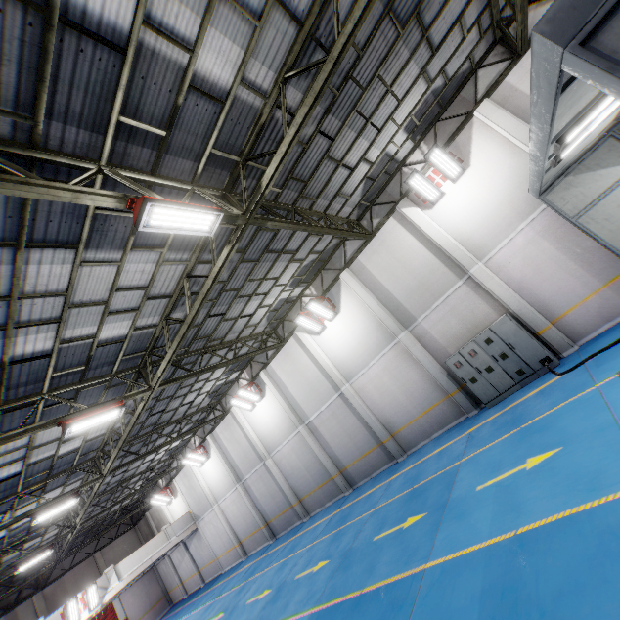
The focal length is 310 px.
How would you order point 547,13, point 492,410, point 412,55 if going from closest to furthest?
1. point 547,13
2. point 412,55
3. point 492,410

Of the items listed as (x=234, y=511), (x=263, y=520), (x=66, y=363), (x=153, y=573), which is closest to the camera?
(x=66, y=363)

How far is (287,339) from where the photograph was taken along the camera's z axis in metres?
17.3

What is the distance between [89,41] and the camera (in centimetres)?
444

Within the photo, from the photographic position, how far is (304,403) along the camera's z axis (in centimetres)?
1730

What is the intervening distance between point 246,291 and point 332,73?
8.32m

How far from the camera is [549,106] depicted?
3.64m

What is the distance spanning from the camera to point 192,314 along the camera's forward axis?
9.40 m

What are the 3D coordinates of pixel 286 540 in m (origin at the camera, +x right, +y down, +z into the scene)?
(-1.34, 12.93, 17.63)

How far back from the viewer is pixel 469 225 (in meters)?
11.6

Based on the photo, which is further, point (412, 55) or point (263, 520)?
point (263, 520)

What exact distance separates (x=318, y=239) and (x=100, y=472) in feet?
50.0

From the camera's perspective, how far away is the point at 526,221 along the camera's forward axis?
34.9 feet

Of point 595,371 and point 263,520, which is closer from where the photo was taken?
point 595,371

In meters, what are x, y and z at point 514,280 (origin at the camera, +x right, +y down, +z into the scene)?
(7.26, -1.06, 11.06)

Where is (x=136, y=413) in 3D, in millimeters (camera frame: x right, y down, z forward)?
(-6801, 4041, 12302)

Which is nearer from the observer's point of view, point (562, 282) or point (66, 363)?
point (66, 363)

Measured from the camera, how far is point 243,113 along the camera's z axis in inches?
266

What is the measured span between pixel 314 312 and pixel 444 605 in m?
11.4

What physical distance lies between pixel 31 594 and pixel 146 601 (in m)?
9.20

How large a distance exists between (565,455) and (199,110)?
9647 mm

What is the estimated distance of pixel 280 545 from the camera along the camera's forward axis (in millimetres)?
17643

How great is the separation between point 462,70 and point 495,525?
43.3 feet
